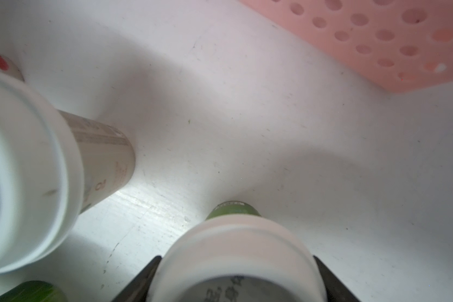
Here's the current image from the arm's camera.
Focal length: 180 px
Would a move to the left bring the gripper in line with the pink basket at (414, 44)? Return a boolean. False
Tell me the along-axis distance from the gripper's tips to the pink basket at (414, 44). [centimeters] 3.1 cm
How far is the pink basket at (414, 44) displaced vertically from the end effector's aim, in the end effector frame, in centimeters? 9.5 cm up
